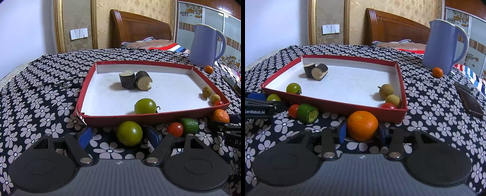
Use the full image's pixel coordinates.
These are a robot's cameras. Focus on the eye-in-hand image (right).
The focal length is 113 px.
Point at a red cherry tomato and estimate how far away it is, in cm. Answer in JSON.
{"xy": [293, 110], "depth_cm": 16.2}
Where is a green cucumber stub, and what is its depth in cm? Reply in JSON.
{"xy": [308, 114], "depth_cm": 15.7}
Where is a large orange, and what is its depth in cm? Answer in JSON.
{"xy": [362, 126], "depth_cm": 12.2}
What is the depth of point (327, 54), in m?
0.482
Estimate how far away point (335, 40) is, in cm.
102.1
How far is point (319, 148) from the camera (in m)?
0.118
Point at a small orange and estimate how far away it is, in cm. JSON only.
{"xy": [438, 72], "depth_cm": 33.4}
